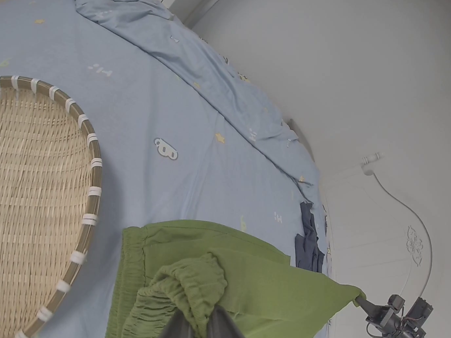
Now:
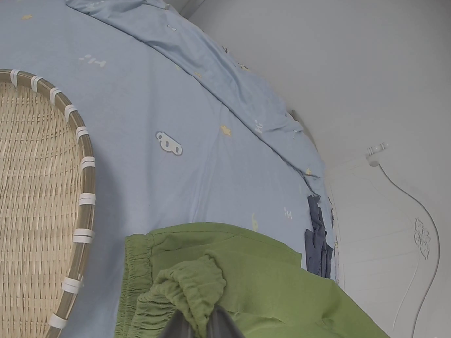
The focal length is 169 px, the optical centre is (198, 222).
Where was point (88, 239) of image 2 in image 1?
[94, 222]
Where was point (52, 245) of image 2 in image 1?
[60, 231]
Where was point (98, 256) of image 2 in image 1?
[99, 243]
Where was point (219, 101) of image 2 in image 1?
[216, 110]
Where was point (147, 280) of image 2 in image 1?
[140, 266]
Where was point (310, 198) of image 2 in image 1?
[303, 204]
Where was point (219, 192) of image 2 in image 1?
[210, 194]
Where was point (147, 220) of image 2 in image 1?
[143, 215]
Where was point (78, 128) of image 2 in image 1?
[89, 134]
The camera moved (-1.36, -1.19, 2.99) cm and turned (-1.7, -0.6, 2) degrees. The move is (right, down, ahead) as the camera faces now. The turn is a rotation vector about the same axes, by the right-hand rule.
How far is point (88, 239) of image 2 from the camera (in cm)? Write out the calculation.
In image 1: (94, 222)
Lens distortion: too large to triangulate
Depth by eye ~ 9.9 cm
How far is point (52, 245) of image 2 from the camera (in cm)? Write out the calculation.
In image 1: (60, 231)
Lens distortion: too large to triangulate
Depth by eye ~ 12.8 cm
